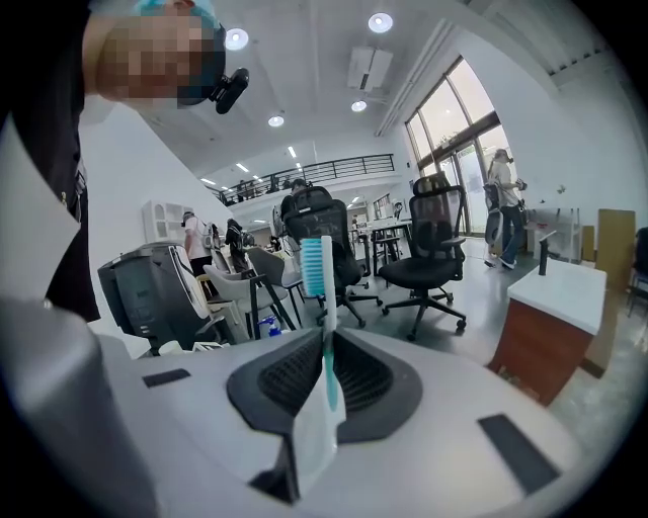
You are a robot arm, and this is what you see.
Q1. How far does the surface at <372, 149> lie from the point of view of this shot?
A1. About 540.6 centimetres

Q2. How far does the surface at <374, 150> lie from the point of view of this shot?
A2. About 542.2 centimetres

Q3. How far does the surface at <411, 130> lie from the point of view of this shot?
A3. About 419.4 centimetres

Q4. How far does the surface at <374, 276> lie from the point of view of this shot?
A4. About 227.3 centimetres

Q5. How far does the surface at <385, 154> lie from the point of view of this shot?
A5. About 542.0 centimetres

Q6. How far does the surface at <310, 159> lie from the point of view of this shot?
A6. About 562.4 centimetres

